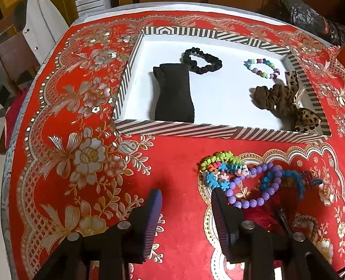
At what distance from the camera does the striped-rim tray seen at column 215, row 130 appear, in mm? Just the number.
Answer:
199
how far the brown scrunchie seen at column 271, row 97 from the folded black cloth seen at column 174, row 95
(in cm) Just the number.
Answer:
15.9
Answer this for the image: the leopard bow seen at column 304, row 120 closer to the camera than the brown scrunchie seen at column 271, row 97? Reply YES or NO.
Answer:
YES
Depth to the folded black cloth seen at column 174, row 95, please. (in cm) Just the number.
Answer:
22.0
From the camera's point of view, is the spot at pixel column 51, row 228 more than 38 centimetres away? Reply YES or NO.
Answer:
NO
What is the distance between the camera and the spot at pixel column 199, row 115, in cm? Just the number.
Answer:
23.8
